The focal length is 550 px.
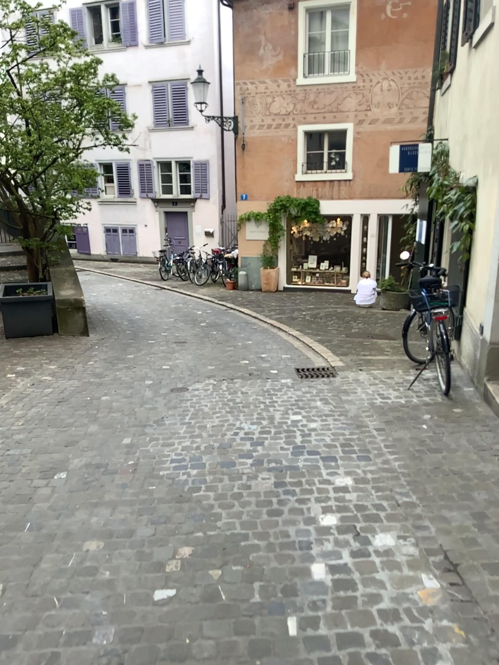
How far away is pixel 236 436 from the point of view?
13.0 ft

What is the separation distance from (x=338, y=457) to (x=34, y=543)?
1867 mm

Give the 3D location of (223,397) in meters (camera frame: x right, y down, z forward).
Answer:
(-0.22, 0.64, 4.85)

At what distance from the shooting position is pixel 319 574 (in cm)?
237

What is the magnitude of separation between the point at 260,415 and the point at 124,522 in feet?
5.65

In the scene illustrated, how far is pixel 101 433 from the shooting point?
407 cm

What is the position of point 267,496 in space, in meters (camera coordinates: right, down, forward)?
(0.11, 0.96, 3.08)

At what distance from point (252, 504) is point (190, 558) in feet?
1.86

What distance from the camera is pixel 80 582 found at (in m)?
2.38

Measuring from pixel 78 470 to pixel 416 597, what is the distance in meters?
2.18

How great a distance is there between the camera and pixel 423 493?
3.03 m

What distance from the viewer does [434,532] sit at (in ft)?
8.68

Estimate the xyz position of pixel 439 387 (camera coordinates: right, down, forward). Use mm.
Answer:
(1725, 560, 4969)

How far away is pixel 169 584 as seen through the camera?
7.68ft

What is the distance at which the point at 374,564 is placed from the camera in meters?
2.42

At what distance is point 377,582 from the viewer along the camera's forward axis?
2.30 metres
